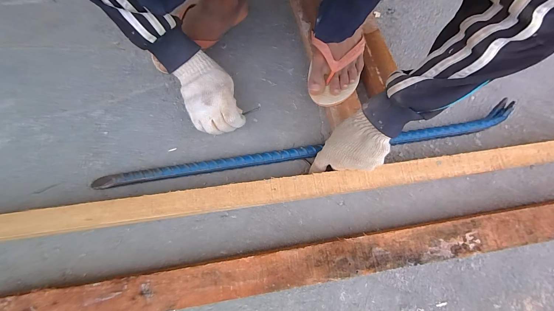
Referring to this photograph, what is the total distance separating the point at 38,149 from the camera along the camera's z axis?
439 millimetres

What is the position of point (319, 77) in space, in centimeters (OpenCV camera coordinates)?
(7.4, -13.6, 43.5)

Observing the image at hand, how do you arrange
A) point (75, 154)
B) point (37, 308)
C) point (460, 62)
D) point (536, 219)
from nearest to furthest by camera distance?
1. point (460, 62)
2. point (37, 308)
3. point (536, 219)
4. point (75, 154)

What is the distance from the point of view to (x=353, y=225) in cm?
42.5

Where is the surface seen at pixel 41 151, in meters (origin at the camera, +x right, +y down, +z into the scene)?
(-0.414, -0.006, 0.438)

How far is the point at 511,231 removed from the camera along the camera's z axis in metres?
0.381

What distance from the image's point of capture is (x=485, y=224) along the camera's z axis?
15.03 inches

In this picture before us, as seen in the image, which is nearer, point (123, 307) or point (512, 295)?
point (123, 307)

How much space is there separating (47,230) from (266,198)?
31.4 centimetres

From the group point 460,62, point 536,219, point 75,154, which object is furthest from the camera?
point 75,154

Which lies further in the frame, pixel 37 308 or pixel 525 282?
pixel 525 282

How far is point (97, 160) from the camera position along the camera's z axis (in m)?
0.442

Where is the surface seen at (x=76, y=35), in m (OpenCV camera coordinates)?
(-0.422, -0.252, 0.523)

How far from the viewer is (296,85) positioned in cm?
49.8

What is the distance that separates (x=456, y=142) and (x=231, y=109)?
0.416 metres

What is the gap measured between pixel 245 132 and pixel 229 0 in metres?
0.236

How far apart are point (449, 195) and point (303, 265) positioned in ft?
0.961

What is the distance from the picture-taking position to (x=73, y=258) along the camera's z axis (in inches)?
15.32

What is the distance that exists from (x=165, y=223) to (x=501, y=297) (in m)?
0.555

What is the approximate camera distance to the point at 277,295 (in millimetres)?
390

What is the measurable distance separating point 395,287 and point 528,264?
0.750 ft

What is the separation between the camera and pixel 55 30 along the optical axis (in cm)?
52.7

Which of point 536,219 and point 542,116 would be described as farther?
point 542,116
